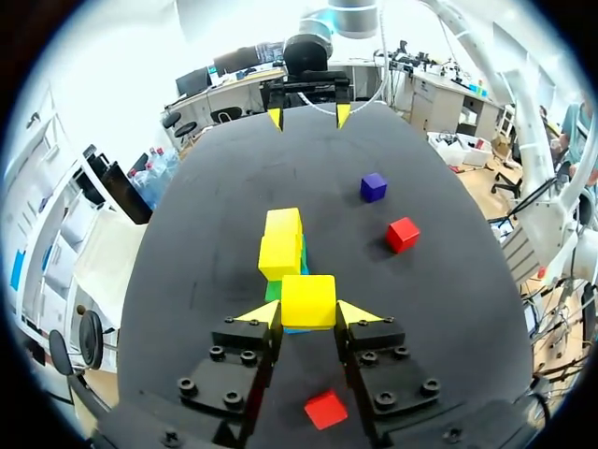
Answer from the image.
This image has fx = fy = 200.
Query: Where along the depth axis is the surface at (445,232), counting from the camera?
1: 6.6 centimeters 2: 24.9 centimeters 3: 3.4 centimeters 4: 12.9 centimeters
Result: 2
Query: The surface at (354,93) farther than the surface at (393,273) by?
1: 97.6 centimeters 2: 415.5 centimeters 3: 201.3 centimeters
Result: 3
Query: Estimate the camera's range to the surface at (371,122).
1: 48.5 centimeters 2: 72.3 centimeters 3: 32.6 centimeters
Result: 1
